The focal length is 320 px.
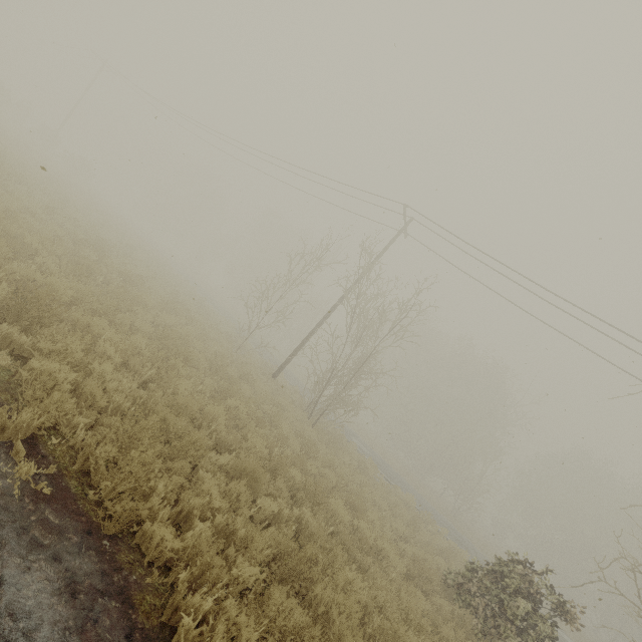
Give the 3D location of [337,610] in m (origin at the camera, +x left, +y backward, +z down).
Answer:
(-0.21, -4.11, 3.70)

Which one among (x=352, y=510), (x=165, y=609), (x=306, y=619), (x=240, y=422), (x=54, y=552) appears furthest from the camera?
(x=352, y=510)

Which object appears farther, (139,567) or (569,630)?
(569,630)

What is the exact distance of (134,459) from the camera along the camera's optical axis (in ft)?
12.3

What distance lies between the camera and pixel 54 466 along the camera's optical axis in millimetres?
3533

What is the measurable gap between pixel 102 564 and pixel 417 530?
12.1 m

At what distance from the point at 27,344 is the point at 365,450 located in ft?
65.7

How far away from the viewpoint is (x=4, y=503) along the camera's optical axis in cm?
300

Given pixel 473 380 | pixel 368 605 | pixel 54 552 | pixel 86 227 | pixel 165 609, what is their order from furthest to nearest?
pixel 473 380 → pixel 86 227 → pixel 368 605 → pixel 165 609 → pixel 54 552

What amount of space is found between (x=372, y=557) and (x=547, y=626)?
14.2 feet

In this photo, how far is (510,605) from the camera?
738 cm

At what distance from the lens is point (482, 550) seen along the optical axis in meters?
23.8

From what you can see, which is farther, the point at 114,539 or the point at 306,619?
the point at 306,619

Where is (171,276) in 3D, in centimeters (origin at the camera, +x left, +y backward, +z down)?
(1075, -2300, -320)

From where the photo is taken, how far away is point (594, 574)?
105 ft

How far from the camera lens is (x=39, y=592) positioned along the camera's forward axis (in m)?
2.65

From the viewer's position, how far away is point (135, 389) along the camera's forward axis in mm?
5992

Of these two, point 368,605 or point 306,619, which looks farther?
point 368,605

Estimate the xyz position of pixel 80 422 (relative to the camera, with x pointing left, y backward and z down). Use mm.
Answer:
(3193, -4266, 1353)
